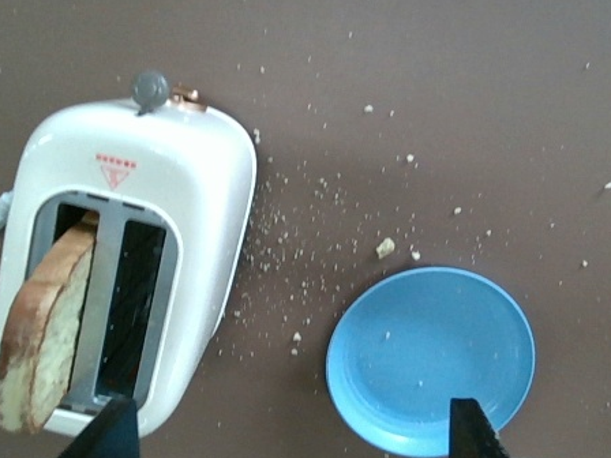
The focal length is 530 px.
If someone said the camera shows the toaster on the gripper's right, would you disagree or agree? disagree
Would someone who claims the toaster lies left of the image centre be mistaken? no
